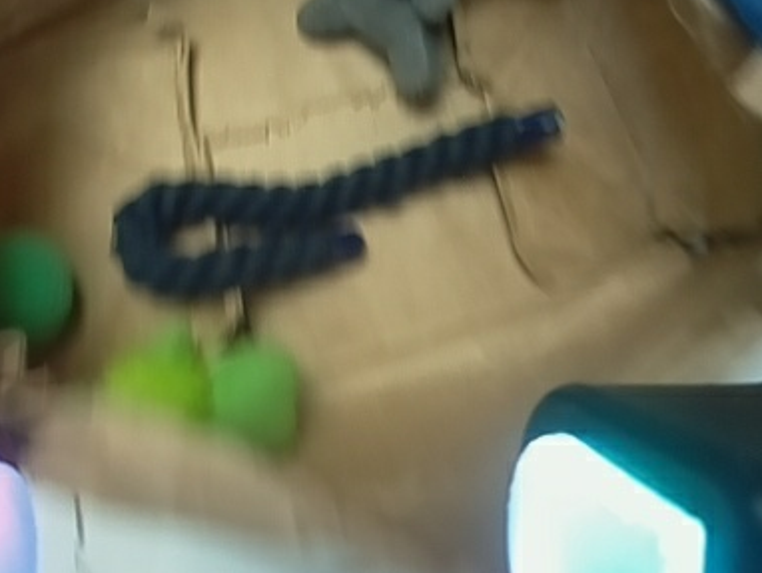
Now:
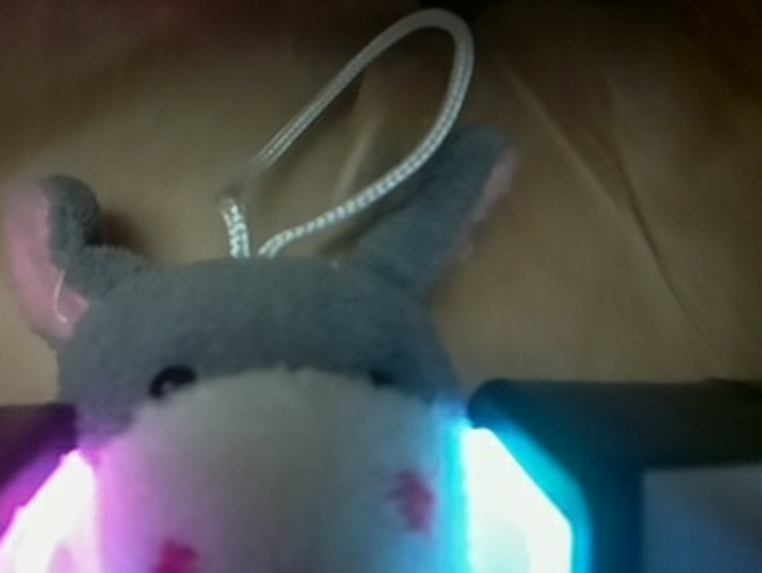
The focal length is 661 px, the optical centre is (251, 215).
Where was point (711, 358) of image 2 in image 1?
[583, 39]
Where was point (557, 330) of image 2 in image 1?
[522, 12]
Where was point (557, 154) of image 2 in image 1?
out of view
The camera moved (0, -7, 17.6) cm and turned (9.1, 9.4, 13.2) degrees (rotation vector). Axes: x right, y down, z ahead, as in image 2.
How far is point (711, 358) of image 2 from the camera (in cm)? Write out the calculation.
Same point in image 1: (583, 39)
Lens distortion: too large to triangulate
Depth by eye ~ 9.6 cm
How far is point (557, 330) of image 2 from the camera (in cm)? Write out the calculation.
Same point in image 1: (522, 12)
Lens distortion: small
Without the rotation = (522, 12) rotated by (-9.1, -9.4, -13.2) degrees = (358, 89)
Shift in y = 89 - 330 = -241 px
Pixels from centre = 89 - 215 = -126 px
Depth = (focal length * move down - pixels from centre * move ahead) / shift = (661 * (-7) - (-126) * 17.6) / (-241) = (-4627 - (-2217.6)) / (-241) = -2409.4 / (-241) = 10.0 cm
